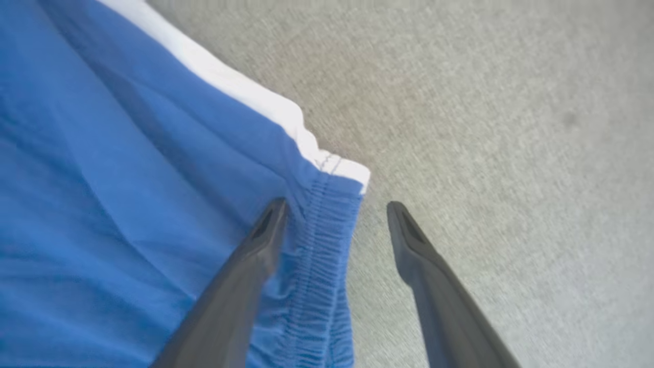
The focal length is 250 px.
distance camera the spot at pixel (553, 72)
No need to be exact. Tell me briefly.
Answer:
The spot at pixel (553, 72) sits 5 in from the camera.
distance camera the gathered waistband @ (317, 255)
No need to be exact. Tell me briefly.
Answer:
The gathered waistband @ (317, 255) sits 4 in from the camera.
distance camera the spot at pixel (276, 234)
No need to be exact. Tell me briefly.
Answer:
The spot at pixel (276, 234) sits 4 in from the camera.
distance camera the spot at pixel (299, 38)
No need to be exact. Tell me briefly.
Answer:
The spot at pixel (299, 38) sits 4 in from the camera.
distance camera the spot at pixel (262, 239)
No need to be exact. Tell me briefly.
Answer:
The spot at pixel (262, 239) sits 3 in from the camera.
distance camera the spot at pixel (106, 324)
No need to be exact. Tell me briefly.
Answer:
The spot at pixel (106, 324) sits 4 in from the camera.
